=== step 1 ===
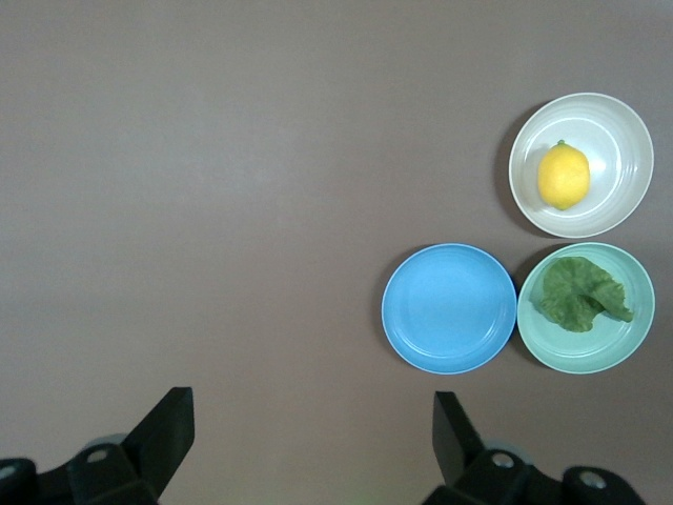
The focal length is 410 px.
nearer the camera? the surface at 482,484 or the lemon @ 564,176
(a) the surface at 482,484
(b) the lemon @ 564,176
(a) the surface at 482,484
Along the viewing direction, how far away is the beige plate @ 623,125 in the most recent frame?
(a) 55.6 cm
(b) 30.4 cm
(a) 55.6 cm
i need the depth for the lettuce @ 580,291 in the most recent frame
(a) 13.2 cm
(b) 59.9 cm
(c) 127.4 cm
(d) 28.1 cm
(b) 59.9 cm
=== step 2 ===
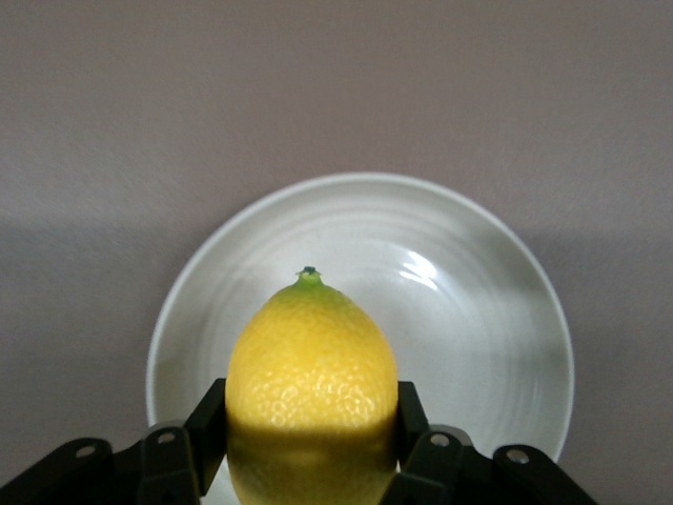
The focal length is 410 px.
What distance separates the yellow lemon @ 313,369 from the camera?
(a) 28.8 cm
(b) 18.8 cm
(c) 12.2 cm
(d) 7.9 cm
(c) 12.2 cm
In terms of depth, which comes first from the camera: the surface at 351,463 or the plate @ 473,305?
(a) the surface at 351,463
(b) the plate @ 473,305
(a) the surface at 351,463
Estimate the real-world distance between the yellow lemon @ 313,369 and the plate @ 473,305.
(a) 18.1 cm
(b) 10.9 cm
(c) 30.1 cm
(b) 10.9 cm
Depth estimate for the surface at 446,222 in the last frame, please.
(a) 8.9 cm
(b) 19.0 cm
(b) 19.0 cm
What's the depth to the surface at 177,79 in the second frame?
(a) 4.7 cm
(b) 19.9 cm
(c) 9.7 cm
(b) 19.9 cm
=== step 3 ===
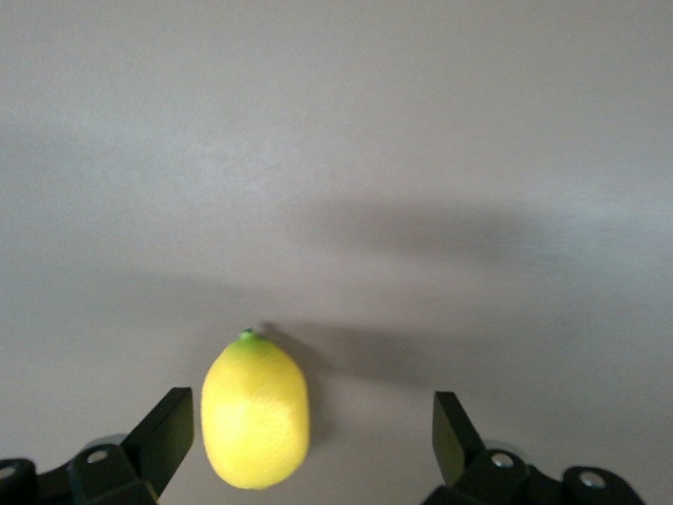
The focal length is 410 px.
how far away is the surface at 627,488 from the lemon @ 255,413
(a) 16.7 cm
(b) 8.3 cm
(a) 16.7 cm
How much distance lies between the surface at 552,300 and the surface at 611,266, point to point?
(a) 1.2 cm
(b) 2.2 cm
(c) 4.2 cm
(c) 4.2 cm
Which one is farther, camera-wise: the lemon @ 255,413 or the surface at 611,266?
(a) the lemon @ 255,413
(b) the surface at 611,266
(b) the surface at 611,266
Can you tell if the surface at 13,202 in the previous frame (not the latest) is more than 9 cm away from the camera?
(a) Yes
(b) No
(a) Yes
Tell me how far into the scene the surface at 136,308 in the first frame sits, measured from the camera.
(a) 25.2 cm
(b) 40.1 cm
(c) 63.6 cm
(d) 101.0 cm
(c) 63.6 cm
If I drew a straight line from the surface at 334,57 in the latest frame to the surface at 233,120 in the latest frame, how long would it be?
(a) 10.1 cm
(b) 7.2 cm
(b) 7.2 cm
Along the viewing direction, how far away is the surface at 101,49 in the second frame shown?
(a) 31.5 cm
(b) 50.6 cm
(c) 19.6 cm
(c) 19.6 cm
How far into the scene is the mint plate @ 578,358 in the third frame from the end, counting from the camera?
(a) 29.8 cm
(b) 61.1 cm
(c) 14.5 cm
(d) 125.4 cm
(b) 61.1 cm
